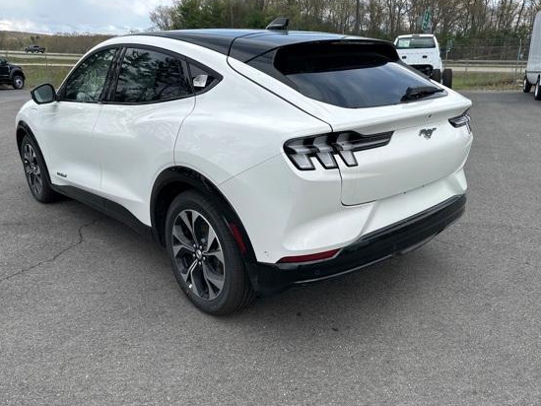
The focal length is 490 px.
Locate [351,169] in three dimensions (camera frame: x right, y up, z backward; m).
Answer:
(0.40, 0.17, -2.43)

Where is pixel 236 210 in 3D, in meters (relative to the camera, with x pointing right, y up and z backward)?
(-0.18, -0.04, -2.60)

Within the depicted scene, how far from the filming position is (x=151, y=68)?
3.33 m

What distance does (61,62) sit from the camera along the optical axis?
4176cm

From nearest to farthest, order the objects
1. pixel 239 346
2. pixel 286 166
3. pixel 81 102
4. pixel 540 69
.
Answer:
pixel 286 166 → pixel 239 346 → pixel 81 102 → pixel 540 69

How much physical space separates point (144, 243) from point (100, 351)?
5.11ft

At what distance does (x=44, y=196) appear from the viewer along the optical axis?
5.15 m

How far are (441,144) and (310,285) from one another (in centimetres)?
122

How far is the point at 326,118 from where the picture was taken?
2394mm

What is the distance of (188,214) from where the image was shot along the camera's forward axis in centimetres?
302

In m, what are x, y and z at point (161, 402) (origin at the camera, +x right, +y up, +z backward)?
(-0.53, -0.96, -2.37)

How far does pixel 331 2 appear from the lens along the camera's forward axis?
59150mm

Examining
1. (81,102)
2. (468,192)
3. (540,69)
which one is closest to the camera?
(81,102)

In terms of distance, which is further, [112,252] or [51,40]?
[51,40]

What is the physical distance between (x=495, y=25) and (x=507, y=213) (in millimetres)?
58229

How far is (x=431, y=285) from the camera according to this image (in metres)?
3.44

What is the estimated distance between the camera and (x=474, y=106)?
13.7 metres

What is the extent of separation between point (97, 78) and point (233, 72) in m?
1.66

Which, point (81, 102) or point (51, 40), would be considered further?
point (51, 40)

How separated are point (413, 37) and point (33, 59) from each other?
39.7 meters

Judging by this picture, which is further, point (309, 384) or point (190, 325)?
point (190, 325)

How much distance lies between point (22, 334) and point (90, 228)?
1.76 metres

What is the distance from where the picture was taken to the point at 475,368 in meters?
2.55
